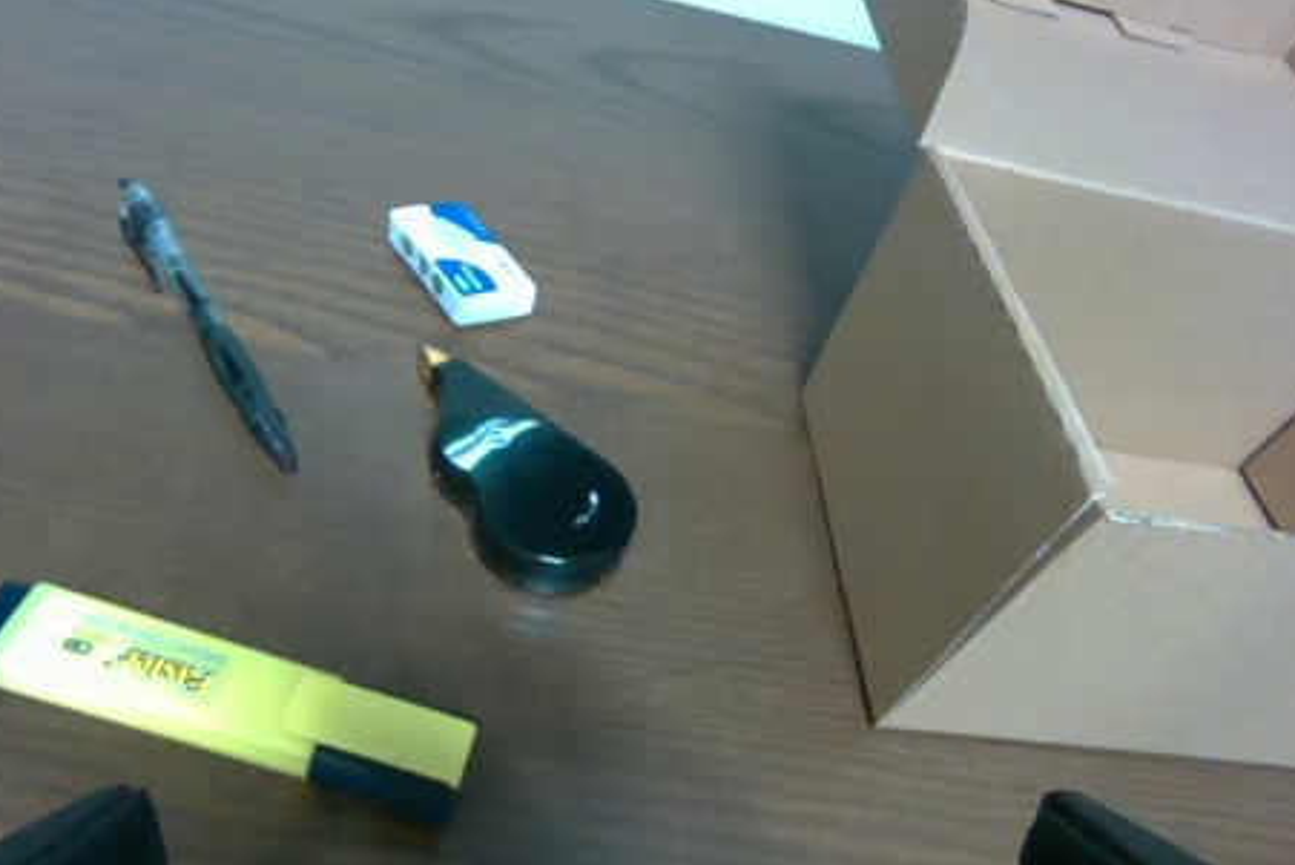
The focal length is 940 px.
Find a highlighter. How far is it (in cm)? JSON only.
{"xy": [55, 645], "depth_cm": 20.6}
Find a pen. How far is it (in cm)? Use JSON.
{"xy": [147, 228], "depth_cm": 30.7}
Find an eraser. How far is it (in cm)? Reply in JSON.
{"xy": [466, 268], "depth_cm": 31.7}
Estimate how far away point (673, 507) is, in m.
0.29
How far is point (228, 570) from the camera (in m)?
0.24
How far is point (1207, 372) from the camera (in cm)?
33.1
